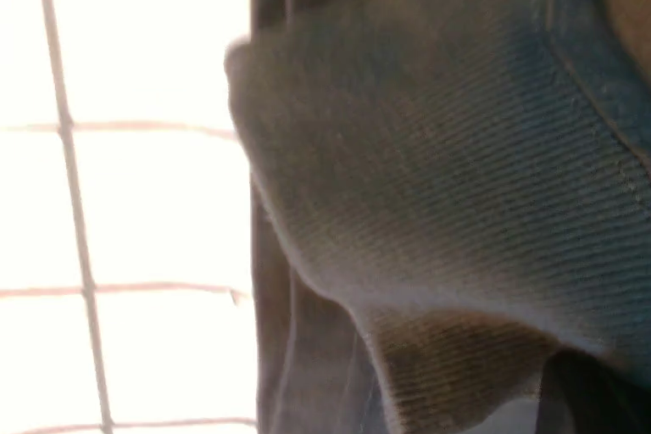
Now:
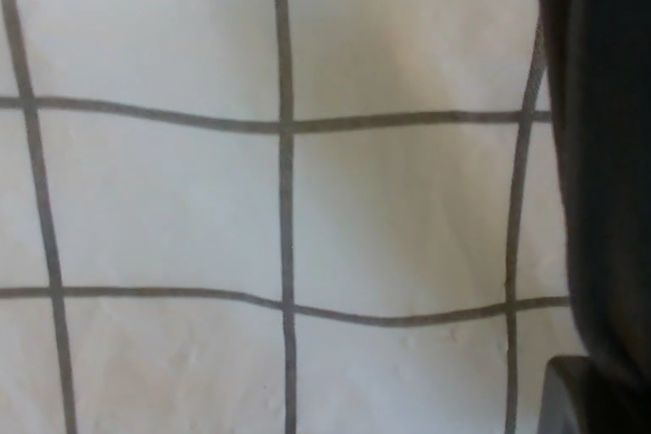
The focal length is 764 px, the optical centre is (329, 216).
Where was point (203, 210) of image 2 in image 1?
out of view
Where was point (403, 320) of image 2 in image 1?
out of view
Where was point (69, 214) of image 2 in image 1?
out of view
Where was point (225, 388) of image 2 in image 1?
out of view
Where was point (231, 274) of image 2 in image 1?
out of view
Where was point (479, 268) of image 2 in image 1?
out of view
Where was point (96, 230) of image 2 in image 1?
out of view
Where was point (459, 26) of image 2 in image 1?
out of view
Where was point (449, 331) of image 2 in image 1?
out of view
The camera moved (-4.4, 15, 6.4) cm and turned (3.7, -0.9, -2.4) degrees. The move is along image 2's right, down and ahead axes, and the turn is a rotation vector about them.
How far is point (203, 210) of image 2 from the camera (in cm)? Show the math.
Same point in image 1: out of view, so can't triangulate
Depth by eye ≈ 15.3 cm
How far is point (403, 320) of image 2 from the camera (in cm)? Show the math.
Same point in image 1: out of view, so can't triangulate
Depth by eye ≈ 16.4 cm
